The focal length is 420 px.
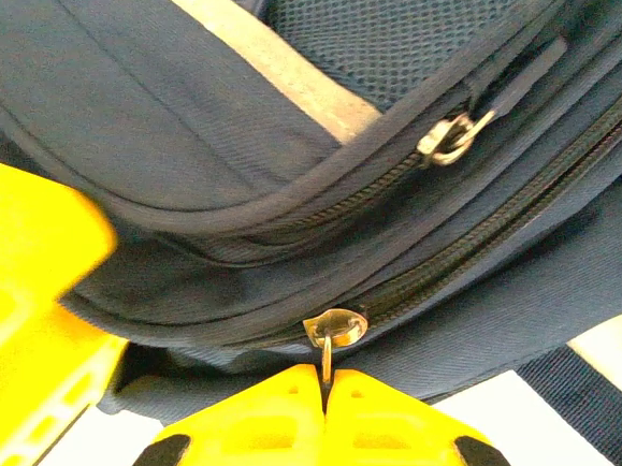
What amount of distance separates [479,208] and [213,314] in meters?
0.061

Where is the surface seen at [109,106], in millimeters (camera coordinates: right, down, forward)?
(-46, -29, 96)

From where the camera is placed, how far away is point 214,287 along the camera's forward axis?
0.093 meters

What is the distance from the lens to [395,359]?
0.331ft

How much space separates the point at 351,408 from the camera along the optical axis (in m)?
0.072

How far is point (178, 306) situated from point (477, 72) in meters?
0.077

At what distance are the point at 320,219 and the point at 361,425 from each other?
37mm

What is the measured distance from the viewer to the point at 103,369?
108 millimetres

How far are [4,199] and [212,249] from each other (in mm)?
37

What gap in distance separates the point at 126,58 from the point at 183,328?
6.2 centimetres

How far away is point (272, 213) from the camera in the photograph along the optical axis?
0.264 feet

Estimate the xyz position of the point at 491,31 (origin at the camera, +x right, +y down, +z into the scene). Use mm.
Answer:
(33, -36, 74)

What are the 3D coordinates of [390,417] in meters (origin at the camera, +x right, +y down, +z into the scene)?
(0.013, 0.031, 0.071)

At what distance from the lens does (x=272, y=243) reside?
0.285 ft

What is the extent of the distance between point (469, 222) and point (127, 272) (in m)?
0.076

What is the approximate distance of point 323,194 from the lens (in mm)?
79

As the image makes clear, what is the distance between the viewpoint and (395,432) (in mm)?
71

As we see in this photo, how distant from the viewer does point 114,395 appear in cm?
11.8
